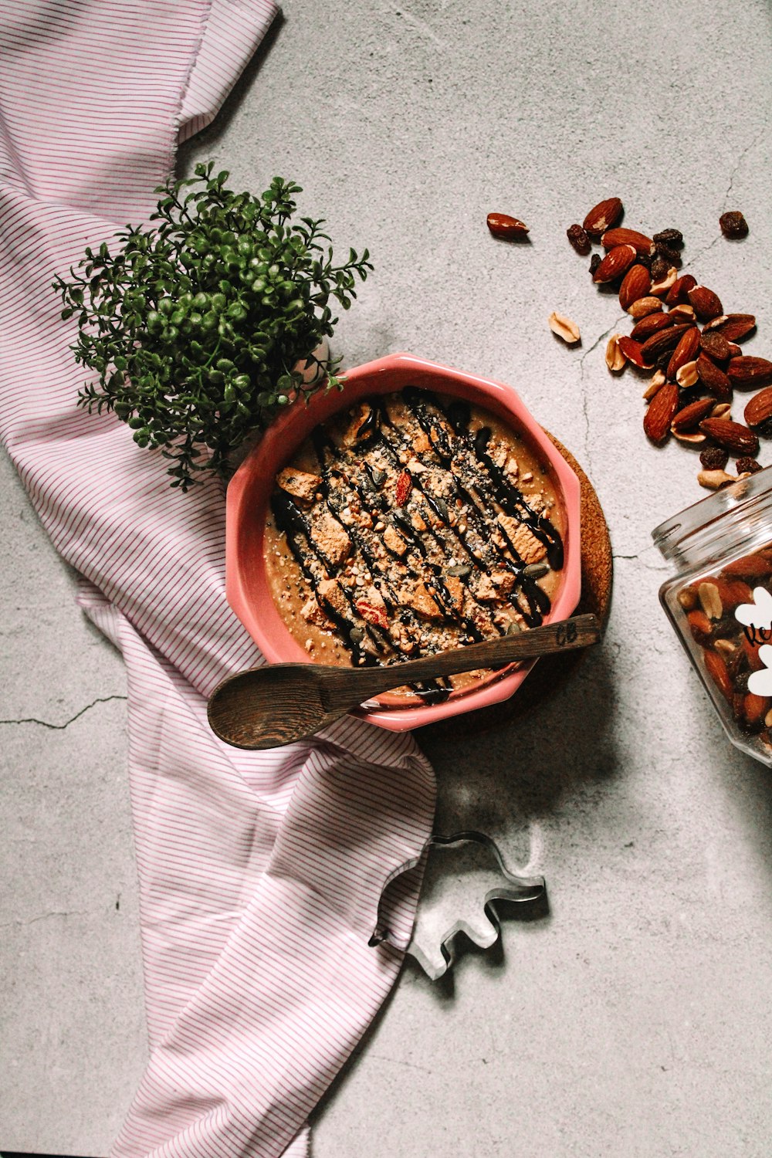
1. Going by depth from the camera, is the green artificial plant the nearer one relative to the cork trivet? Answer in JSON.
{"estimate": true}
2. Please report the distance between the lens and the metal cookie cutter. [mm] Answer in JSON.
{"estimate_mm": 503}
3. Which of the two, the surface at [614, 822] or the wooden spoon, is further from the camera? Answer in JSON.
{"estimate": "surface at [614, 822]"}
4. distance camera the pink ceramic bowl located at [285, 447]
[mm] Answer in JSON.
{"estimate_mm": 470}
